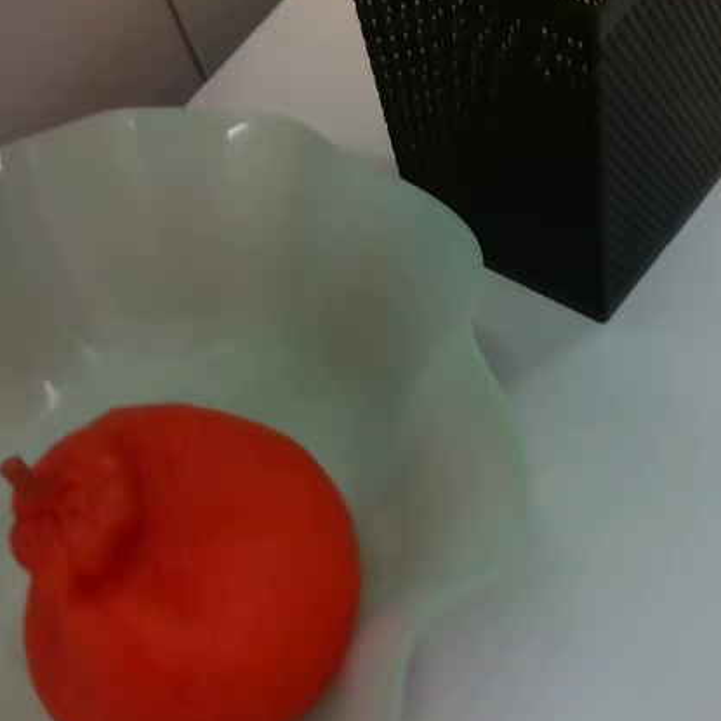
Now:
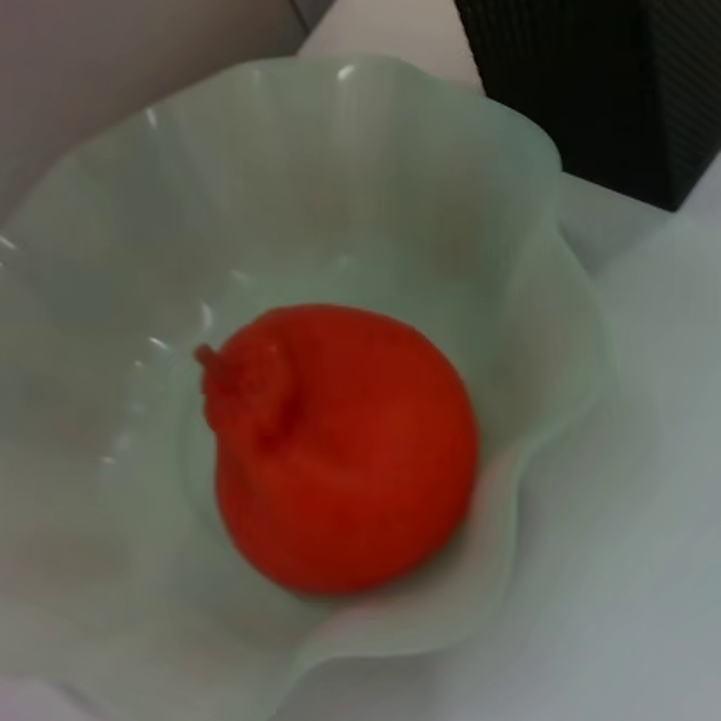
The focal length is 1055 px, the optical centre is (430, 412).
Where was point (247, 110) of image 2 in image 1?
[116, 163]
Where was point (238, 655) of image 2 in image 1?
out of view
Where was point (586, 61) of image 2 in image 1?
[517, 147]
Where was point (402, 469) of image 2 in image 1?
[261, 626]
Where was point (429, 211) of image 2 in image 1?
[324, 299]
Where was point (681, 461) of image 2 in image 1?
[601, 622]
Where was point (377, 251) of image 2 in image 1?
[261, 338]
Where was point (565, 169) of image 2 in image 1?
[486, 264]
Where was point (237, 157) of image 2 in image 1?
[99, 216]
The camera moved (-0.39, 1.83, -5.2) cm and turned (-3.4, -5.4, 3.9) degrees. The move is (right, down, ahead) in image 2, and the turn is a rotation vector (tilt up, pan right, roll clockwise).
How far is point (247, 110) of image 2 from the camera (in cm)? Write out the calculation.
Same point in image 1: (116, 163)
Lens distortion: small
With the camera's turn undone = (116, 163) rotated by (3.4, 5.4, -3.9) degrees = (200, 121)
Shift in x = 200 - 247 = -47 px
Pixels from centre = 200 - 430 = -230 px
Depth = (focal length * move right - pixels from centre * move ahead) / shift = (1055 * (-0.39) - (-230) * (-5.2)) / (-47) = (-411.45 - 1196) / (-47) = -1607.45 / (-47) = 34.2 cm
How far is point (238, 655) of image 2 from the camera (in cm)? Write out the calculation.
Same point in image 1: out of view, so can't triangulate
Estimated depth ~ 30.2 cm
